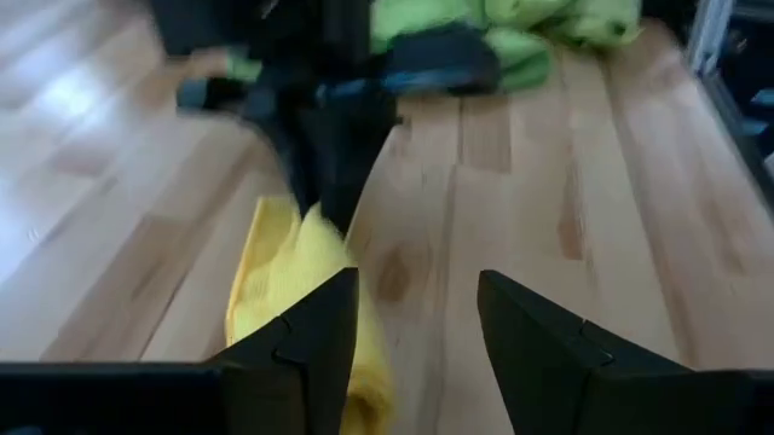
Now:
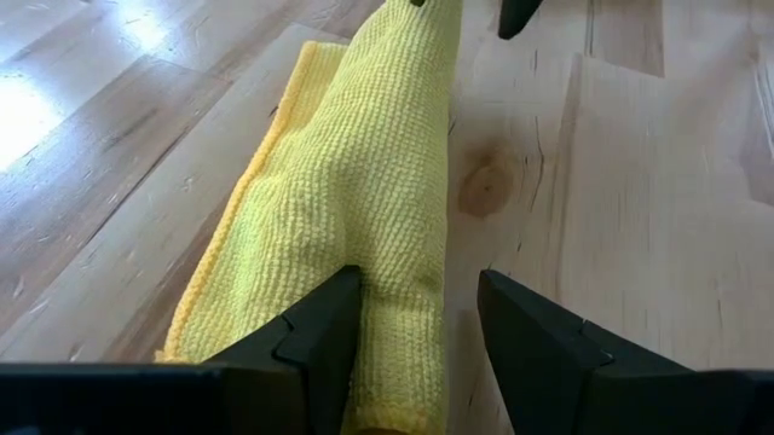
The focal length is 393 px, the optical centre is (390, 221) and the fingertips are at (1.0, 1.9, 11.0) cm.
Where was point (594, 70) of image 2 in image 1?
[464, 176]
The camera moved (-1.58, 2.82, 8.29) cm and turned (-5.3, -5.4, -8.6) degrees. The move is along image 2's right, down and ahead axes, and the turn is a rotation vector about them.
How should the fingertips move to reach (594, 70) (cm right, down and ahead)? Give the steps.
In image 1: (464, 176)
Lens distortion: small
Corrected for the turn = (464, 176) rotated by (5.3, 5.4, 8.6) degrees = (513, 152)
Shift in y = 152 - 70 = 82 px
Pixels from centre = 152 - 221 = -69 px
Depth = (focal length * move down - pixels from centre * move ahead) / shift = (393 * 2.82 - (-69) * 8.29) / 82 = (1108.26 - (-572.01)) / 82 = 1680.27 / 82 = 20.5 cm
Right of the camera ≈ 10.8 cm
Down from the camera ≈ -8.0 cm
Offset = (right, down, depth) - fingertips = (10.8, -8.0, 20.5) - (1.0, 1.9, 11.0) = (9.8, -9.9, 9.5) cm
Between the fingers? no
